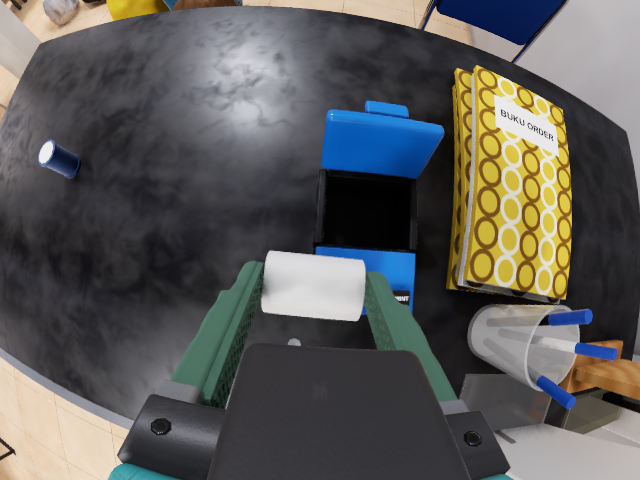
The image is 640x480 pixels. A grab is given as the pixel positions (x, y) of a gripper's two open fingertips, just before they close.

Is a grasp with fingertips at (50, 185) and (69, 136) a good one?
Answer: Yes

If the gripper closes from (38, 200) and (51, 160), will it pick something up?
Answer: No

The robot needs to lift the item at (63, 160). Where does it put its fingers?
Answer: [[53, 180], [71, 141]]

